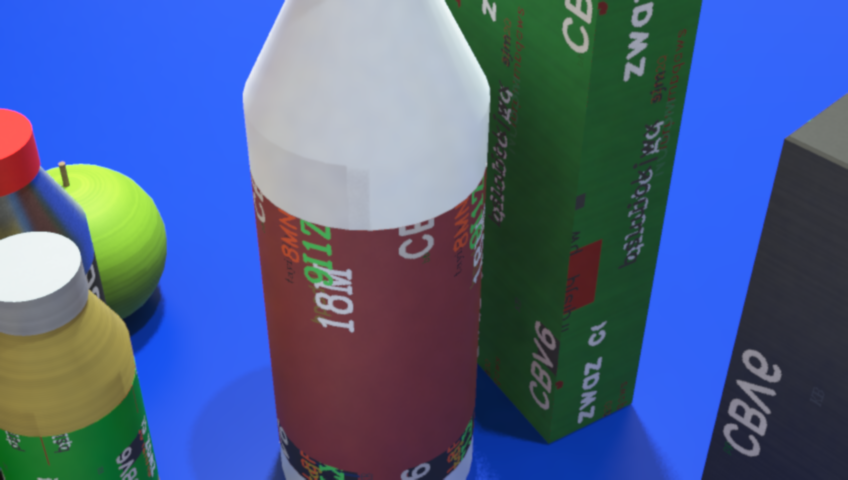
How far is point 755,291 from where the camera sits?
0.32 meters

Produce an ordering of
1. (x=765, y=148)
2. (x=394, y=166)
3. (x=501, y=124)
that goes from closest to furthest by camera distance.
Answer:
(x=394, y=166), (x=501, y=124), (x=765, y=148)

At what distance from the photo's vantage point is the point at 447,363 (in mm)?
368

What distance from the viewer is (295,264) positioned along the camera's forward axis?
13.32 inches

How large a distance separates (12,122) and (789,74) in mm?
415

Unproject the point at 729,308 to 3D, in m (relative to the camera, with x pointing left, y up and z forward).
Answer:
(-0.125, -0.028, 0.491)

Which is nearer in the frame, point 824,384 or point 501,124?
point 824,384

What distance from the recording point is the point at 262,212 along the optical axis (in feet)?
1.11

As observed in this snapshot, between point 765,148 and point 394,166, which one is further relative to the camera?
point 765,148

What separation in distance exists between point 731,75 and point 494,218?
0.27m

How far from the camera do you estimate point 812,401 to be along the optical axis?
0.32 metres

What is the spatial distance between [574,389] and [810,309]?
13.0 centimetres

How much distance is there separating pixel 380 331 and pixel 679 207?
238 millimetres

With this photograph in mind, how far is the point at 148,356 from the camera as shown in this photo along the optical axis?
0.47 meters

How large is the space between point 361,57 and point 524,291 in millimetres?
136

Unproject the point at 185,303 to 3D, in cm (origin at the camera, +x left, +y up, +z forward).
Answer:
(9.8, -2.6, 49.1)

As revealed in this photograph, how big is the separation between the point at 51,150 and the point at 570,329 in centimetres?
29.5

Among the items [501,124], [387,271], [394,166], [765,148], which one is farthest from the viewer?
[765,148]

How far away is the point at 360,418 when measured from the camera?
0.37 metres

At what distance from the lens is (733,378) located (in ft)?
1.11

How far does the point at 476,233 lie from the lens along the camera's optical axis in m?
0.35

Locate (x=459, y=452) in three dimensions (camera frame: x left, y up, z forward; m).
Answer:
(-0.012, -0.072, 0.405)
